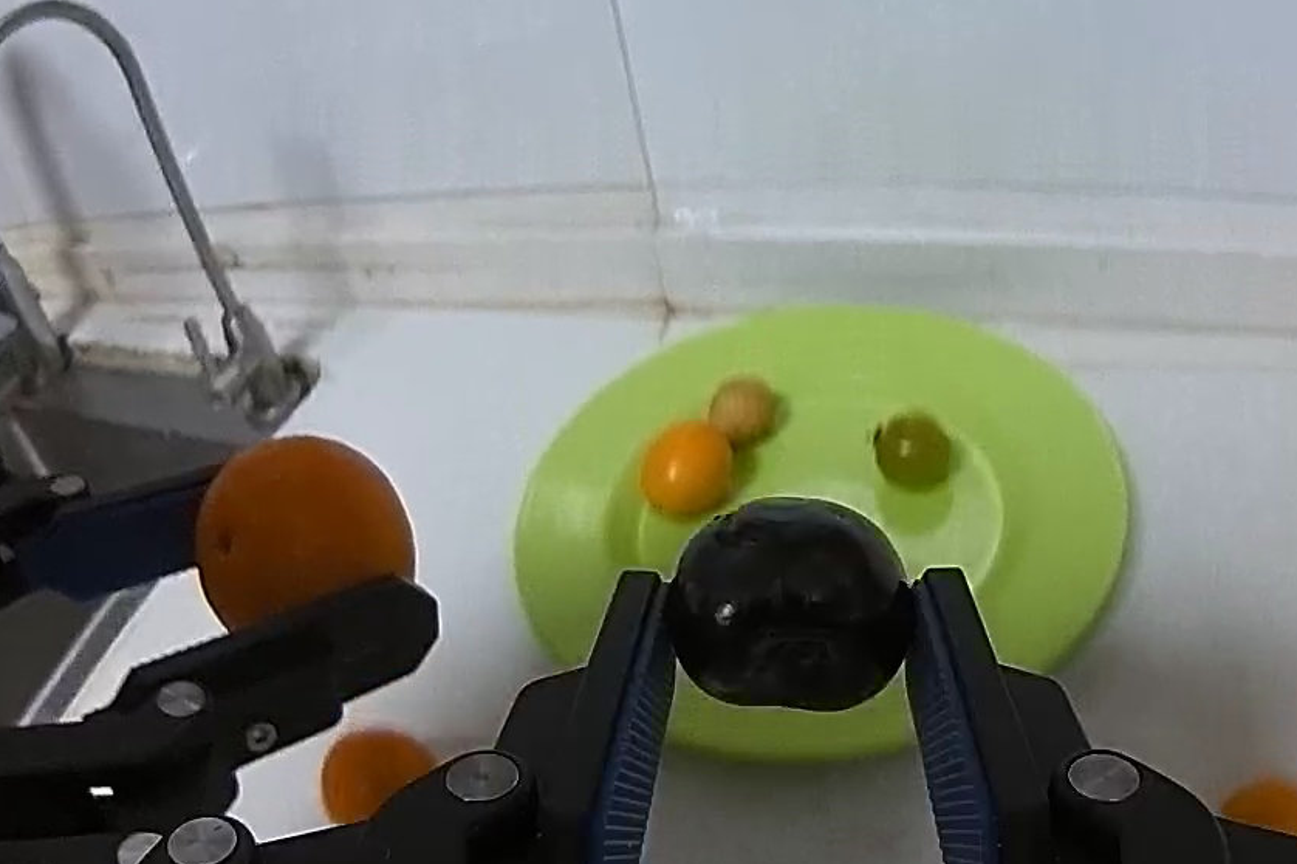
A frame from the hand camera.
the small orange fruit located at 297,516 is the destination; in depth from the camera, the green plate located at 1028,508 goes closer
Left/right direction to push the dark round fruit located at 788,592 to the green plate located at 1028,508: right.
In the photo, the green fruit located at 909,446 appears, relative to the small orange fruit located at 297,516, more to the right.
